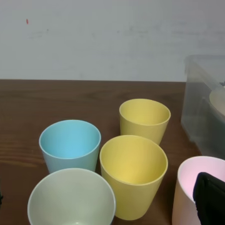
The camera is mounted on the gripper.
In the photo, the pale green cup near (71, 200) is found to the left of the gripper.
Per the wrist feed, pointing the jaws at the pale green cup near (71, 200) needs a move down.
The camera sees the pale green cup near (71, 200) at a depth of 21.9 centimeters.
